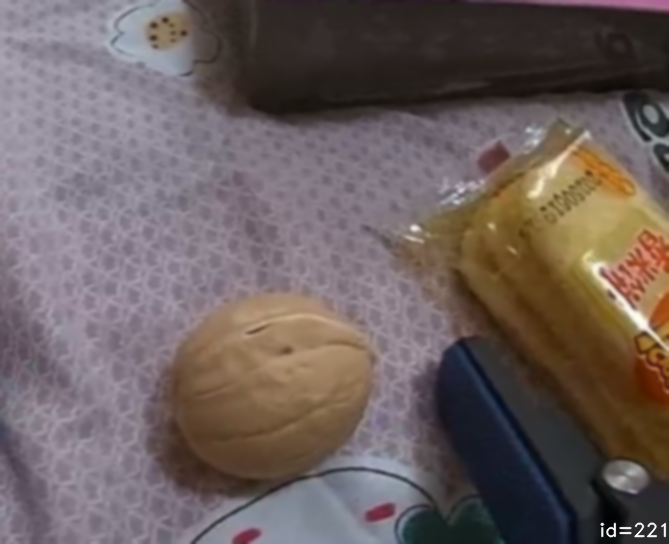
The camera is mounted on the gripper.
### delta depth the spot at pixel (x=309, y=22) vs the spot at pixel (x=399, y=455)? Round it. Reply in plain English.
About 0.02 m further away.

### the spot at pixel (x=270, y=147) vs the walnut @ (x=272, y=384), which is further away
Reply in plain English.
The spot at pixel (x=270, y=147) is deeper.

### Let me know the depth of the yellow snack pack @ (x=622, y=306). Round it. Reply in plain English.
Estimated at 0.11 m.

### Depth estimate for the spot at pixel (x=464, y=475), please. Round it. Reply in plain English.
It's about 0.12 m away.

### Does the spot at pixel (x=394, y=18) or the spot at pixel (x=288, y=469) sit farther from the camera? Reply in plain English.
The spot at pixel (x=394, y=18) is further.

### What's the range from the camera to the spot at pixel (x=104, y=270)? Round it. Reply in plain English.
Approximately 0.12 m.

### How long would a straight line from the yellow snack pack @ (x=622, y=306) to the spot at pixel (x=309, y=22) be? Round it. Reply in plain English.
Approximately 0.09 m.

